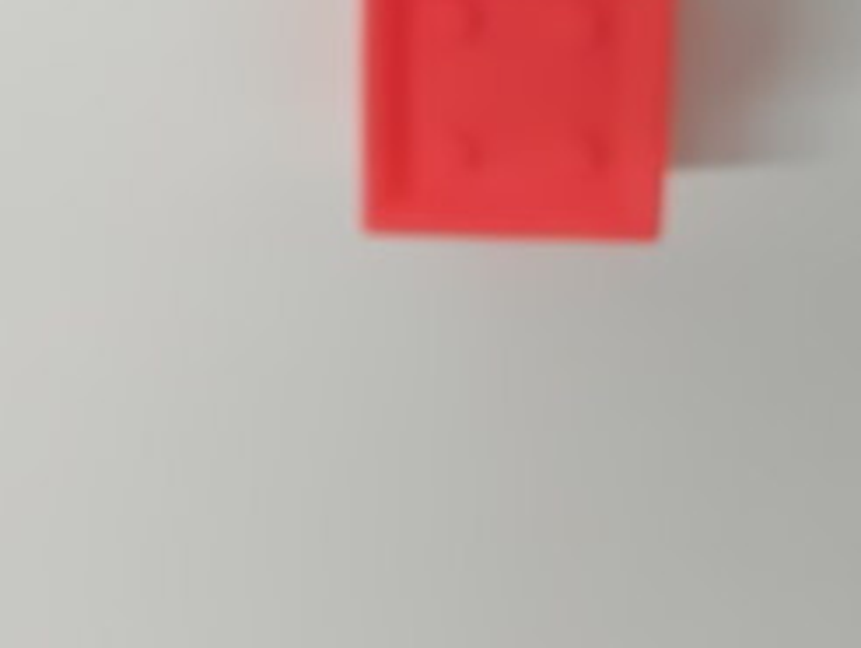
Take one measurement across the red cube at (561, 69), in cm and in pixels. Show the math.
Real size ≈ 5.2 cm
Opposite edges: (365, 64), (670, 72)
Size in pixels = √((670 - 365)² + (72 - 64)²) = 305 px
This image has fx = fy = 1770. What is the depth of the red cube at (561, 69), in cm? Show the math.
Distance = focal length · real size / size in pixels = 1770 · 5.2 / 305 = 30.2 cm
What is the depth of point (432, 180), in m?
0.311
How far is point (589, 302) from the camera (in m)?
0.370
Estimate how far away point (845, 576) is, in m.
0.387
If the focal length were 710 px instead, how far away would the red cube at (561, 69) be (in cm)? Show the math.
Distance = focal length · real size / size in pixels = 710 · 5.2 / 305 = 12.1 cm
